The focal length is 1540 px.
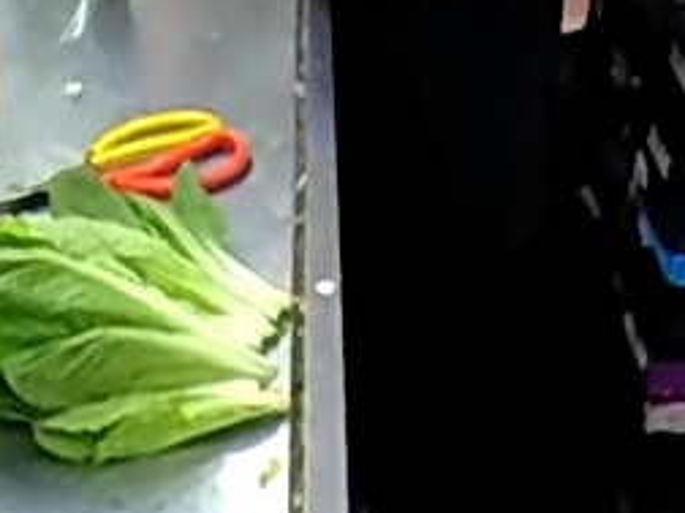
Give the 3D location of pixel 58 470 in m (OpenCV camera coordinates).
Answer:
(-0.139, 0.105, 0.750)

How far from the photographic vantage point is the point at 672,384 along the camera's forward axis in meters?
1.19

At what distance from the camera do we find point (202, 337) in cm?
77.6

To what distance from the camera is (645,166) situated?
3.693 ft

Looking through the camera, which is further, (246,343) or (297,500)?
(246,343)

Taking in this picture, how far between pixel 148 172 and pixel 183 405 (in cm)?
21.7

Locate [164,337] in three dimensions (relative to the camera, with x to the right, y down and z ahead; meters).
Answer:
(-0.088, 0.040, 0.762)

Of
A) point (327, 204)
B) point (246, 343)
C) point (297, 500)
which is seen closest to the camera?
point (297, 500)

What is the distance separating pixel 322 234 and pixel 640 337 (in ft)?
1.41

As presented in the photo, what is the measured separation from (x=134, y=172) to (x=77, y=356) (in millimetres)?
233

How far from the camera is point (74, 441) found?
747mm

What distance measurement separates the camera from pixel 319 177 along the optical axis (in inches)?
36.06

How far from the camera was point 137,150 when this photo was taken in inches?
37.22

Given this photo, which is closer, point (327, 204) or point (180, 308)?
point (180, 308)

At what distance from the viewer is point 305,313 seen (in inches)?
32.10

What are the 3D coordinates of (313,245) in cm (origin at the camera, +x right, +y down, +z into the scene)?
(-1.6, -0.6, 84.6)

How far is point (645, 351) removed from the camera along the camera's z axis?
3.902ft

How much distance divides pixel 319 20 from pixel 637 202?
0.28 metres

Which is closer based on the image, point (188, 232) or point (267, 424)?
point (267, 424)

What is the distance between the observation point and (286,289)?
84.6 centimetres

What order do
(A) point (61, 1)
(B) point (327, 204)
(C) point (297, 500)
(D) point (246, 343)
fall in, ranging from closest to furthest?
(C) point (297, 500) → (D) point (246, 343) → (B) point (327, 204) → (A) point (61, 1)

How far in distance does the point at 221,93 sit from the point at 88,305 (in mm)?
367

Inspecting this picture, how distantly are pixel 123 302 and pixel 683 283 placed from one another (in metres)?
0.51
